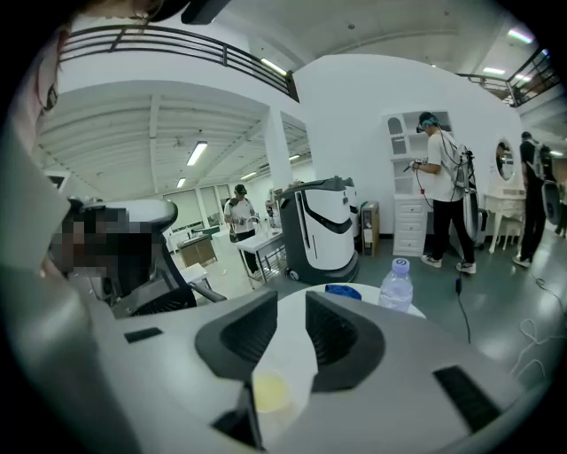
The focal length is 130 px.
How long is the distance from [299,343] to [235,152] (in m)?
4.048

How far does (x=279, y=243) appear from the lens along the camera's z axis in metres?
1.755

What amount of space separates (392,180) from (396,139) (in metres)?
0.560

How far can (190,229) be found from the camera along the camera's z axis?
4.837 meters

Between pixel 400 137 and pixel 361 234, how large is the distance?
1.440 meters

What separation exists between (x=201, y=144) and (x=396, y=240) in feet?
11.110

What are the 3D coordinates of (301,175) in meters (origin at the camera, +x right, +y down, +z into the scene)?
(0.472, -1.924, 4.928)

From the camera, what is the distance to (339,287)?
379 mm

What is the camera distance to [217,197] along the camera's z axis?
5.012 m

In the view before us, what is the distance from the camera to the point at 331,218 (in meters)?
1.087

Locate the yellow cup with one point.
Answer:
[271,390]

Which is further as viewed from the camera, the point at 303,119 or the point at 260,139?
the point at 260,139

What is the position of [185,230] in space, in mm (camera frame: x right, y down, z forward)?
(-4129, 199, 4512)

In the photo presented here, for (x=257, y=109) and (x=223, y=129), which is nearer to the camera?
(x=257, y=109)

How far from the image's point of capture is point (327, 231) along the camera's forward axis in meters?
1.110

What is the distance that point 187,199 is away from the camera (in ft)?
15.399

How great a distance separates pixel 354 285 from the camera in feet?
1.330

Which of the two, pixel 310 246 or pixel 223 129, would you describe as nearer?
pixel 310 246
